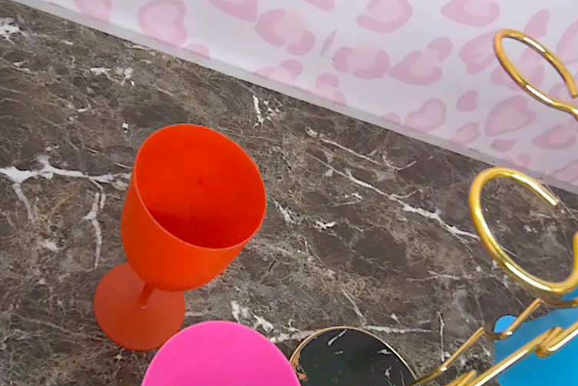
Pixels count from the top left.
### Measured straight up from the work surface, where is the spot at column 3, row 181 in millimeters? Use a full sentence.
Measured up from the work surface, the spot at column 3, row 181 is at 0mm.

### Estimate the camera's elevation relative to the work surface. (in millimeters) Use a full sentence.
The camera is 406mm above the work surface.

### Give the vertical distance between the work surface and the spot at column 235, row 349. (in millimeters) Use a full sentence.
Measured up from the work surface, the spot at column 235, row 349 is at 149mm.

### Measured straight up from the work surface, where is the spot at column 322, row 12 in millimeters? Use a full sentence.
Measured up from the work surface, the spot at column 322, row 12 is at 87mm.

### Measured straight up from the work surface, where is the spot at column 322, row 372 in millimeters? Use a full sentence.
Measured up from the work surface, the spot at column 322, row 372 is at 20mm.

